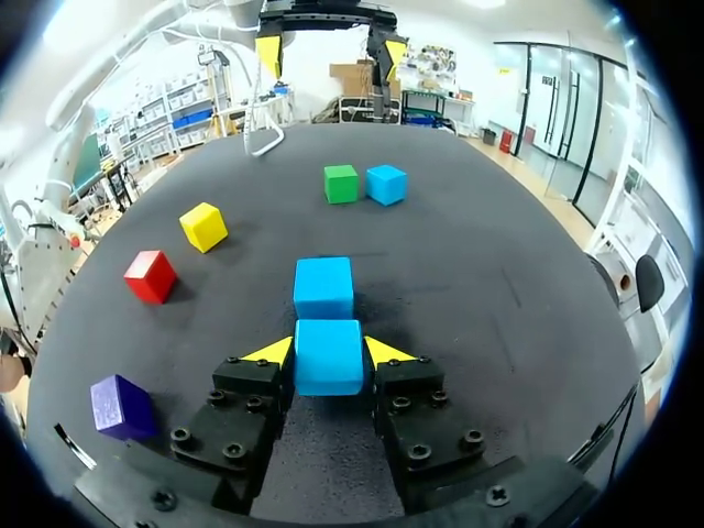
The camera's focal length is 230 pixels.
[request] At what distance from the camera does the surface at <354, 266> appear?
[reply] 16.9 centimetres from the camera.
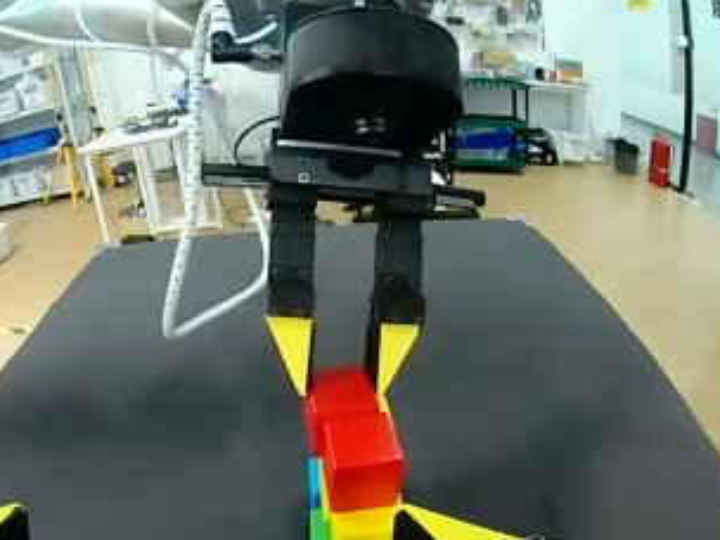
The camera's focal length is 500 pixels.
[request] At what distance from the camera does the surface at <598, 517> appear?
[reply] 28.3 centimetres from the camera.
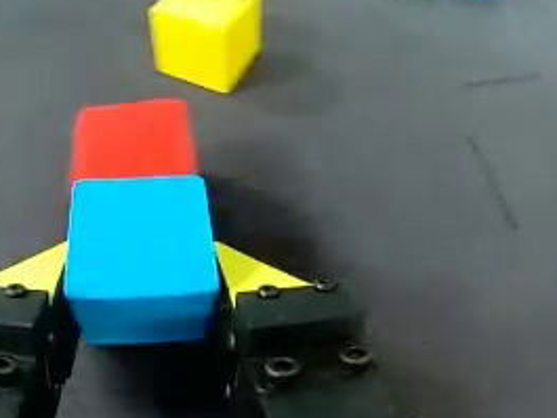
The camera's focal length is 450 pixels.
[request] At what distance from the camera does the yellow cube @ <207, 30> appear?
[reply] 13.8 centimetres from the camera.
